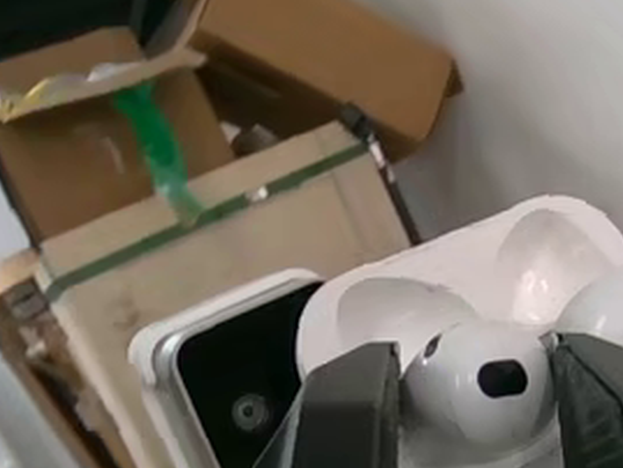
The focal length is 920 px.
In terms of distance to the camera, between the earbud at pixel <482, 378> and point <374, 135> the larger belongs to point <374, 135>.
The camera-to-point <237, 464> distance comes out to 7 inches.
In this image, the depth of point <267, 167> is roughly 43 inches.
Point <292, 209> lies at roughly 43 inches from the camera.
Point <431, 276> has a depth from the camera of 5 inches.
